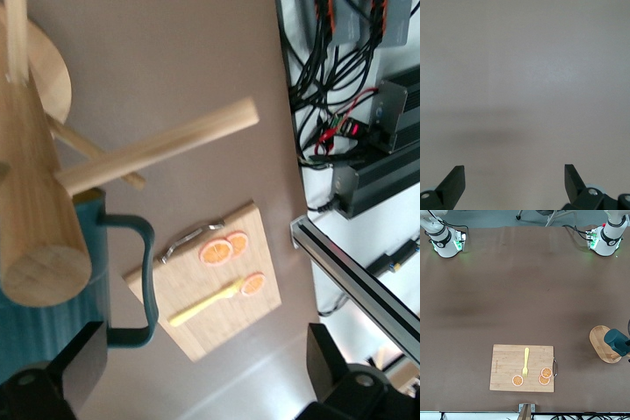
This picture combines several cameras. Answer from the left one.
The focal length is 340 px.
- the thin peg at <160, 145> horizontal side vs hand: left
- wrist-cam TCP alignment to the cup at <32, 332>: 81 mm to the left and 8 mm up
